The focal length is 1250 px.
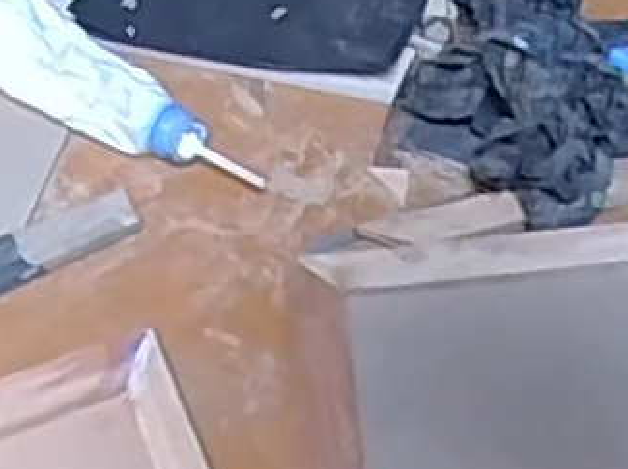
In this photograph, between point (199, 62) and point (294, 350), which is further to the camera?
point (199, 62)

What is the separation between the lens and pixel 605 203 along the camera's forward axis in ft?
2.33

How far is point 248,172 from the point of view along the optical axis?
74.5 cm

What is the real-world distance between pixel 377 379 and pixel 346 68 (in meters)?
0.23

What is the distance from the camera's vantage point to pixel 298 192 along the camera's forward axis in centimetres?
74.8

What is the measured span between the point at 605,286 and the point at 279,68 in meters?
0.26

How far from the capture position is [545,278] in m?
0.68

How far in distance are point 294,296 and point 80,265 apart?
0.423 feet

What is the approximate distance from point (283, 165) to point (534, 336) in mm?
196

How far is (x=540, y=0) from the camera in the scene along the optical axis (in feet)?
2.53

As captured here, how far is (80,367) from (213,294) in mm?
87

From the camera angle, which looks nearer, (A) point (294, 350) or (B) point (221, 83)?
(A) point (294, 350)

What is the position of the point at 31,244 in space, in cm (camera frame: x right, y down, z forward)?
(-15.9, 0.5, 71.4)

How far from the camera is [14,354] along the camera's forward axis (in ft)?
2.28

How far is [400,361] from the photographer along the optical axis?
64.5cm

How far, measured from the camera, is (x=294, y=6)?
0.83 m

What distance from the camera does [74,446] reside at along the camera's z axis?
2.092ft

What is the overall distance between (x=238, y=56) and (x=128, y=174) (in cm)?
11.6

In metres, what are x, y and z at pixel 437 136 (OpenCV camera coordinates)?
(0.075, -0.059, 0.752)

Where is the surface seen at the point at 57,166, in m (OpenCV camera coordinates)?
(-0.156, -0.041, 0.765)
